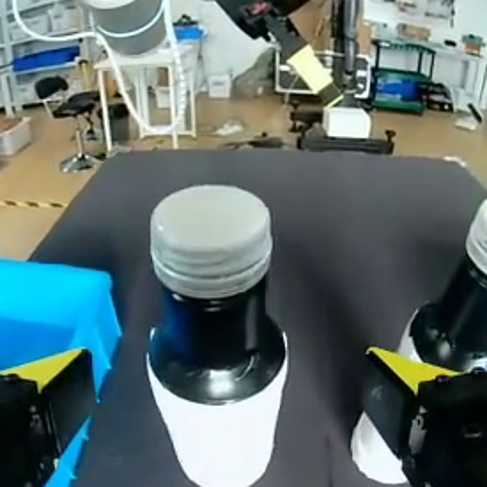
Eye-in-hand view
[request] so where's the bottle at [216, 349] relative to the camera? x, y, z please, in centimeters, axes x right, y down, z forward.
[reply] -1.0, 4.4, 12.7
